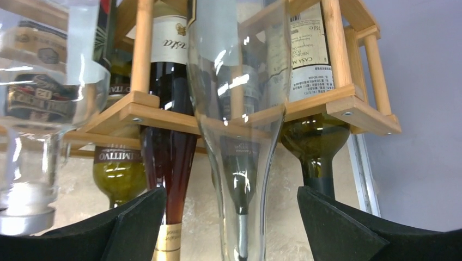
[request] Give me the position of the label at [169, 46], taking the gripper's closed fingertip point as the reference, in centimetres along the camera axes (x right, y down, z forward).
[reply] (-6.3, -12.2, 8.6)
